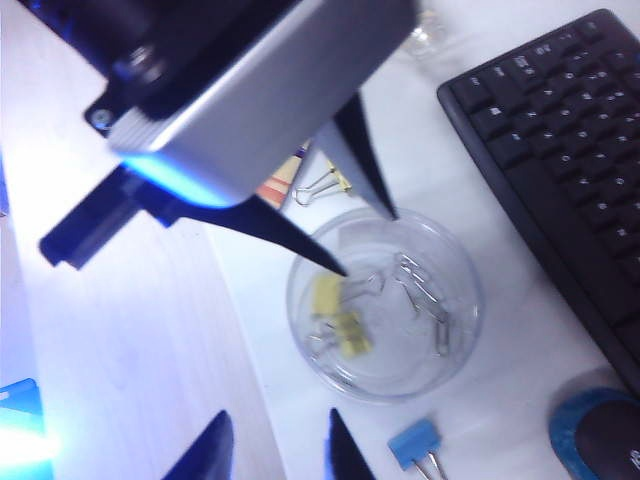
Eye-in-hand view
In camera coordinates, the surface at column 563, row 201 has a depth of 11.4 inches.
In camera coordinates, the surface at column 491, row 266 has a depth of 11.7 inches.
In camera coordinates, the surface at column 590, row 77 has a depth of 12.4 inches.
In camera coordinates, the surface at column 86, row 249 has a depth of 6.3 inches.
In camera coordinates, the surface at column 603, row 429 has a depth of 9.1 inches.
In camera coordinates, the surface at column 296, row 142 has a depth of 3.4 inches.
